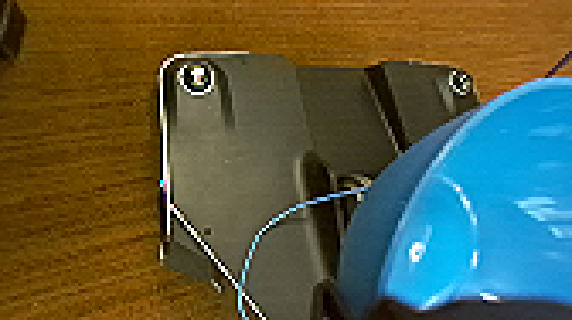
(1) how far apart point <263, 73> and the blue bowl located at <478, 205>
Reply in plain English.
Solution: About 41 centimetres.
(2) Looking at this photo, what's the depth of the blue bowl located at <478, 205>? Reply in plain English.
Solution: About 17 centimetres from the camera.
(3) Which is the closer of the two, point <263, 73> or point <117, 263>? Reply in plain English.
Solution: It's point <263, 73>.
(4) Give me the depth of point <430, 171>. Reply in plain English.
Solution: Depth: 11 centimetres.
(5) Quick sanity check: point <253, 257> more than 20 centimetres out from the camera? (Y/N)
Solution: Y.
